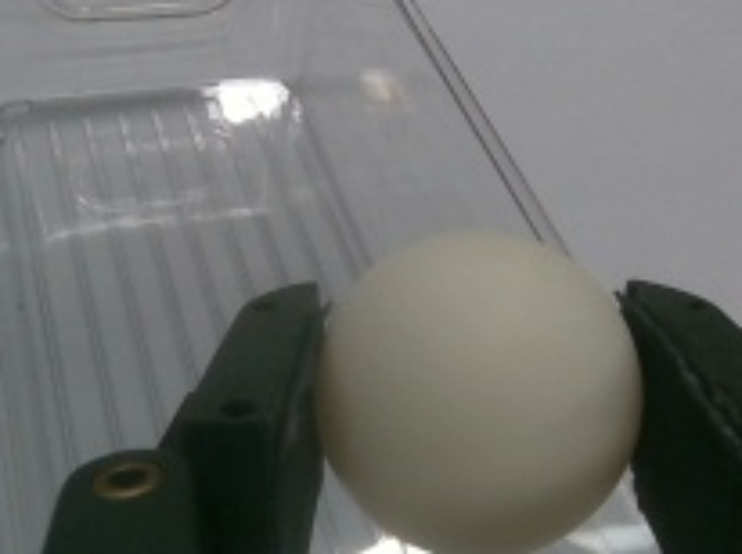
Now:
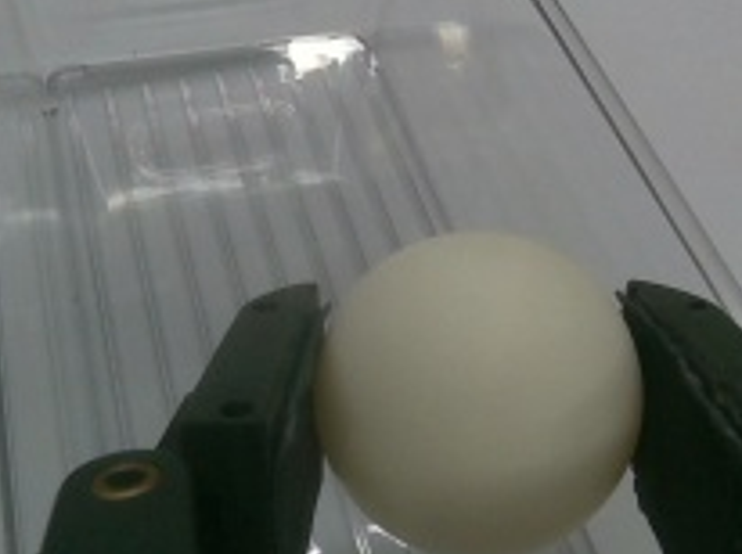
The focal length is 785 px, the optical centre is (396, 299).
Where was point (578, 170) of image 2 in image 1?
[478, 206]
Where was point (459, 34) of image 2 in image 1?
[380, 81]
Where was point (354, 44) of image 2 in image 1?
[279, 88]
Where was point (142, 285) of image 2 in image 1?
[84, 301]
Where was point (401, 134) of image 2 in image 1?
[322, 171]
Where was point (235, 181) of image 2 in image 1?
[171, 211]
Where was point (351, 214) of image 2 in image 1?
[276, 240]
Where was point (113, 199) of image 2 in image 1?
[55, 223]
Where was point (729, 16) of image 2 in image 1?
[611, 75]
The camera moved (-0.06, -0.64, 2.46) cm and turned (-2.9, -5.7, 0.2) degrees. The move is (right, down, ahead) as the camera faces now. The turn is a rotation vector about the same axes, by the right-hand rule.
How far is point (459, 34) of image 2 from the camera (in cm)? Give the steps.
Match in image 1: (380, 81)
Lens distortion: small
With the camera's turn undone = (380, 81) rotated by (2.9, 5.7, -0.2) degrees = (458, 37)
Disparity in y = 37 - 34 = 3 px, too small to triangulate
Depth by eye ≈ 24.4 cm
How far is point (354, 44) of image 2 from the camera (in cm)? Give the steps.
Match in image 1: (279, 88)
Lens distortion: small
With the camera's turn undone = (279, 88) rotated by (2.9, 5.7, -0.2) degrees = (356, 47)
Disparity in y = 47 - 44 = 3 px, too small to triangulate
Depth by eye ≈ 23.5 cm
